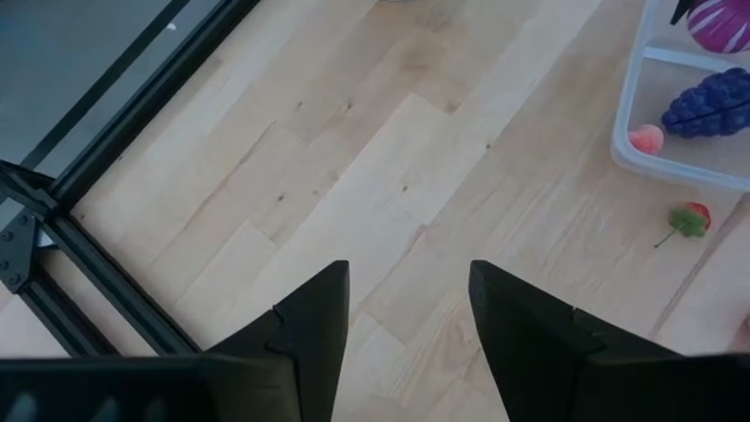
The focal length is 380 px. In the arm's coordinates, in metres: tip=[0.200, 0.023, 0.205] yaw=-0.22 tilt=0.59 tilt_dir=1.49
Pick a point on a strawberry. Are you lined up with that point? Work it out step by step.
Strawberry: at (691, 215)
Spot straight below the gripper: (415, 297)
Error right in the image ≈ 0.215 m
Error up in the image ≈ 0.059 m
Image right, in the arm's axes = (cos(yaw), sin(yaw)) = (cos(-0.22), sin(-0.22)) = (0.976, -0.218)
Image up, in the arm's axes = (-sin(yaw), cos(yaw)) = (0.218, 0.976)
Move = error right × image right + error up × image up = 0.215 × (0.976, -0.218) + 0.059 × (0.218, 0.976) = (0.223, 0.011) m
Target = tip + move = (0.200, 0.023) + (0.223, 0.011) = (0.423, 0.034) m
Distance to move = √(0.223² + 0.011²) = 0.223 m
Lined up (within 0.02 m)? 0.223 ≥ 0.02, so no
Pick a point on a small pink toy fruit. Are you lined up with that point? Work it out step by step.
Small pink toy fruit: at (647, 138)
Spot straight below the gripper: (415, 297)
Error right in the image ≈ 0.188 m
Error up in the image ≈ 0.121 m
Image right, in the arm's axes = (cos(yaw), sin(yaw)) = (cos(-0.22), sin(-0.22)) = (0.976, -0.218)
Image up, in the arm's axes = (-sin(yaw), cos(yaw)) = (0.218, 0.976)
Move = error right × image right + error up × image up = 0.188 × (0.976, -0.218) + 0.121 × (0.218, 0.976) = (0.210, 0.077) m
Target = tip + move = (0.200, 0.023) + (0.210, 0.077) = (0.410, 0.100) m
Distance to move = √(0.210² + 0.077²) = 0.224 m
Lined up (within 0.02 m)? 0.224 ≥ 0.02, so no
